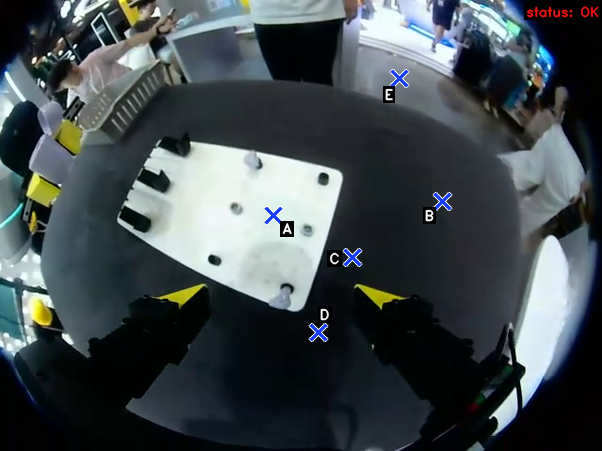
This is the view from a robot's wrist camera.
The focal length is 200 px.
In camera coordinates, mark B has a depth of 20 centimeters.
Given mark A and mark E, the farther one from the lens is mark E.
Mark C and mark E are 204 centimeters apart.
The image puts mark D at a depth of 17 centimeters.
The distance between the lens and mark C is 19 centimeters.
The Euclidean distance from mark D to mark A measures 13 centimeters.
